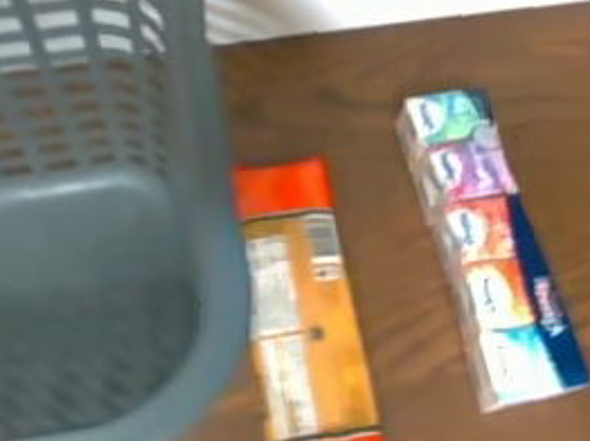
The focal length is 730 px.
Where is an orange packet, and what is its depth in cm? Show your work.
Pixel: (316, 347)
Endpoints: (256, 363), (363, 348)
Size in pixels = √((363 - 256)² + (363 - 348)²) = 108 px
Physical size ≈ 8.2 cm
Distance from the camera = focal length · physical size / size in pixels = 730 · 8.2 / 108 = 55.4 cm
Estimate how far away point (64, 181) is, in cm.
61.0
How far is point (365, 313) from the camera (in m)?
0.601
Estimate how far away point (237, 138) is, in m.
0.675
